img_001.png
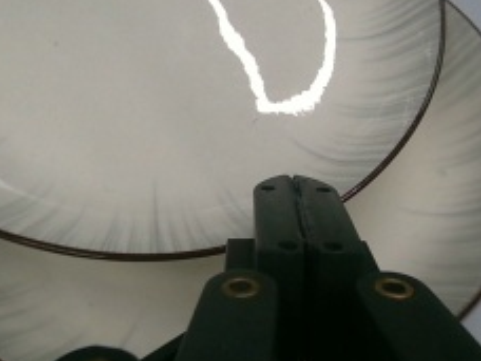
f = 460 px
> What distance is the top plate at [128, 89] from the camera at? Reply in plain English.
From the look of it, the top plate at [128, 89] is 17.2 cm from the camera.
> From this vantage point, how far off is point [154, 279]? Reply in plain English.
Seen from the camera, point [154, 279] lies at a depth of 12.6 cm.
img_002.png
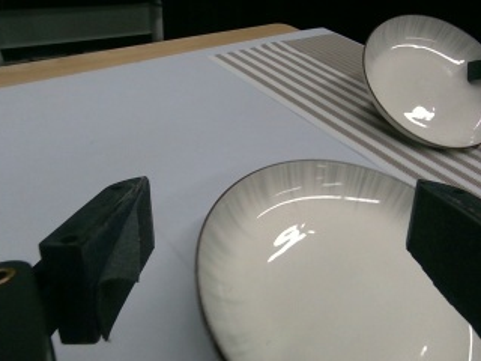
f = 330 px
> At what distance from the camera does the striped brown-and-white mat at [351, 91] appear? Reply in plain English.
The image puts the striped brown-and-white mat at [351, 91] at a depth of 43.2 cm.
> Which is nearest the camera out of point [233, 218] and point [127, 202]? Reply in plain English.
For point [233, 218] versus point [127, 202], closer to the camera is point [127, 202].
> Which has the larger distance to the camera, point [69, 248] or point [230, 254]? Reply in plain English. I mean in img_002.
Measured from the camera, the farther of point [69, 248] and point [230, 254] is point [230, 254].
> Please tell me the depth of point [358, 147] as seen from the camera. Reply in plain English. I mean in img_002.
The camera's distance to point [358, 147] comes out to 33.4 cm.
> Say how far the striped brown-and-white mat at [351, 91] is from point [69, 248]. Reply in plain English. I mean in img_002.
Taking depth into account, the striped brown-and-white mat at [351, 91] and point [69, 248] are 43.2 cm apart.
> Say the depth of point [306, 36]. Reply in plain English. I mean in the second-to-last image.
The depth of point [306, 36] is 18.3 cm.
